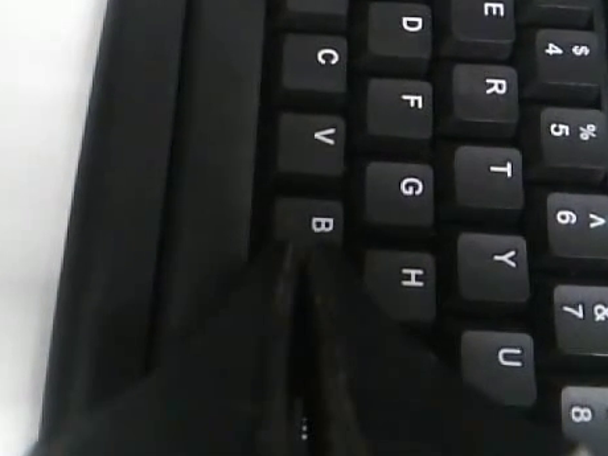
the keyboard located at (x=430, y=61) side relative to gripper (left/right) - right
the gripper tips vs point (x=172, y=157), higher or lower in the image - lower
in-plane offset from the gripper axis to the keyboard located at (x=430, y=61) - right 30 mm and up 38 mm
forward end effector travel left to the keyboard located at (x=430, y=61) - 44 mm
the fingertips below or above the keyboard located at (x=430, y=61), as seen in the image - below
